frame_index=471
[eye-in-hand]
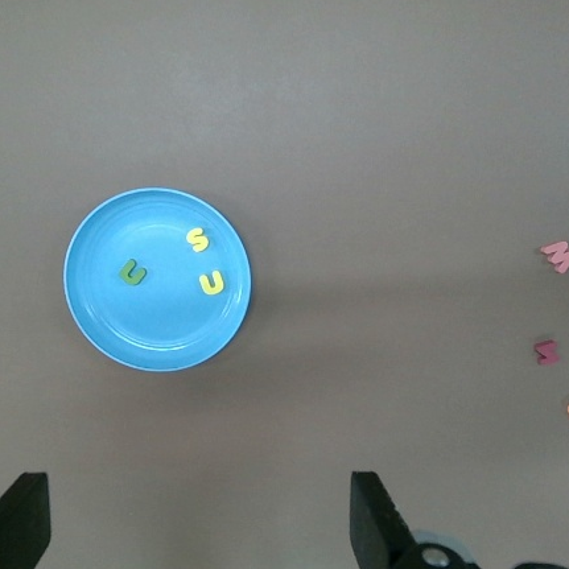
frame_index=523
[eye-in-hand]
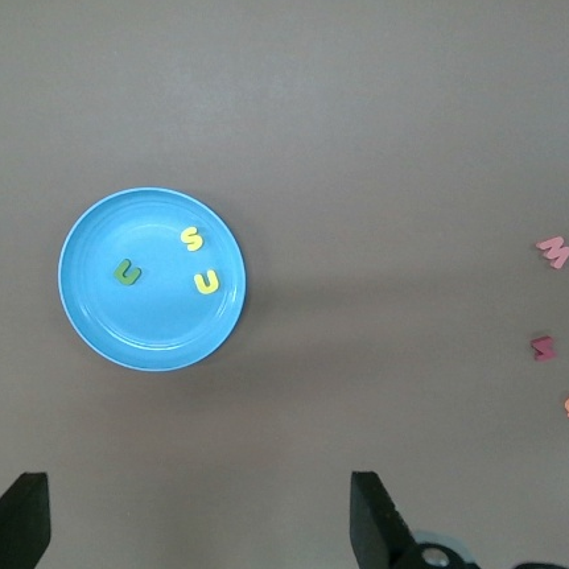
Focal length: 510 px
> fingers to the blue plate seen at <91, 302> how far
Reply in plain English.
My estimate: 42.1 centimeters.
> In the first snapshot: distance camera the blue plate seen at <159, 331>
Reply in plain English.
Roughly 56.7 centimeters from the viewpoint.
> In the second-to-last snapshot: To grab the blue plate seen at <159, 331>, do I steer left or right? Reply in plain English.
I'd say left.
